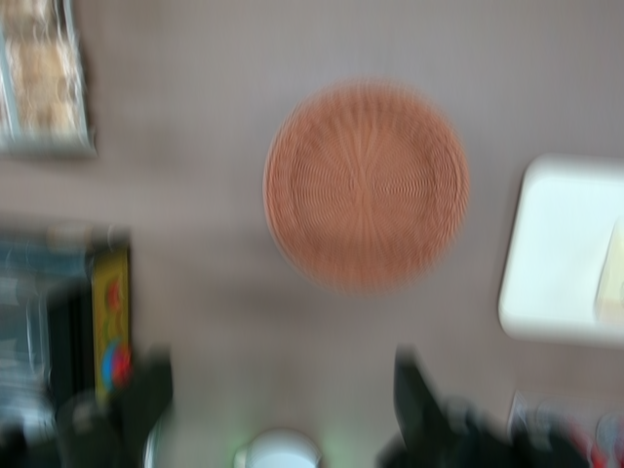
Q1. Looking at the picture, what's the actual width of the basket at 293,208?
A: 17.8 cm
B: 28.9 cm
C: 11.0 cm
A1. B: 28.9 cm

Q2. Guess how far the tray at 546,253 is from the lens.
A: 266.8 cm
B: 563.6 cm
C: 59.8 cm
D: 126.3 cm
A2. C: 59.8 cm

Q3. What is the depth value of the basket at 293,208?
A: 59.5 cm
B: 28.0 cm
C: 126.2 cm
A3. A: 59.5 cm

